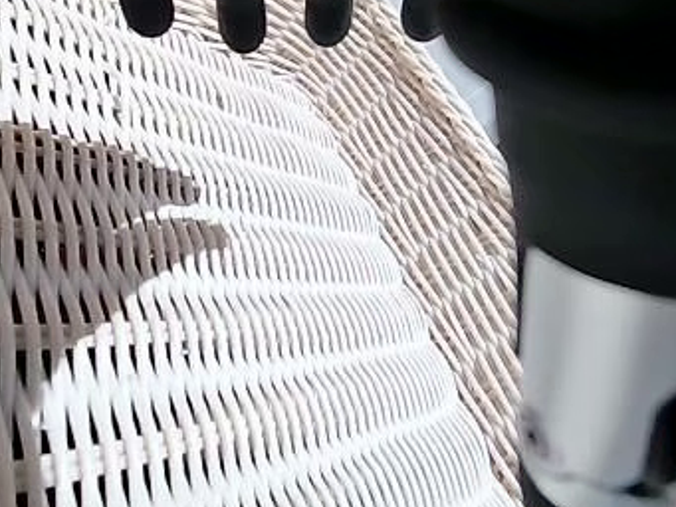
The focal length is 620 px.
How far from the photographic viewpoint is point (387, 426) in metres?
0.221

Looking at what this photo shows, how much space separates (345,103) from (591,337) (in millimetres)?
279

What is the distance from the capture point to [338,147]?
1.077ft

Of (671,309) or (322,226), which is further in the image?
(322,226)

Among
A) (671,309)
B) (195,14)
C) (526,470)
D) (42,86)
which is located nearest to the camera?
(671,309)

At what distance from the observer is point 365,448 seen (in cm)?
20.4

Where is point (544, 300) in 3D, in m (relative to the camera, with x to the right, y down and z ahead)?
(0.022, 0.005, 0.071)

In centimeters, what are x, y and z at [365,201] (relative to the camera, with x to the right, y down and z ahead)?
(1.3, -2.7, 31.5)

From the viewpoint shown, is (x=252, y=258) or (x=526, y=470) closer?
(x=526, y=470)

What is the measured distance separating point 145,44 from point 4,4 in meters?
0.060

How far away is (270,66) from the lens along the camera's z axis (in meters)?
0.311

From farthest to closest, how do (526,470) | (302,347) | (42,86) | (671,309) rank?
(302,347)
(42,86)
(526,470)
(671,309)

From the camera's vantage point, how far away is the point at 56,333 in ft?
0.443

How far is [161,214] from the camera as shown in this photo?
18.6cm

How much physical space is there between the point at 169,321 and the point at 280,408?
0.139ft

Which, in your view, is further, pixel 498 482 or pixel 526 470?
pixel 498 482

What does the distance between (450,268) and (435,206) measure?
1.21 inches

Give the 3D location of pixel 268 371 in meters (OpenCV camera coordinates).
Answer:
(-0.021, 0.035, 0.188)

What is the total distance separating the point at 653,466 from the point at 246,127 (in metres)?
0.212

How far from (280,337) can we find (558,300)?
5.50 inches

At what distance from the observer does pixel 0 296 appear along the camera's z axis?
0.420ft

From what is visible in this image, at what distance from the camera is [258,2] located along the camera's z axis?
146 mm

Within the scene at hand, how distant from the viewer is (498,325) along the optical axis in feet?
0.943
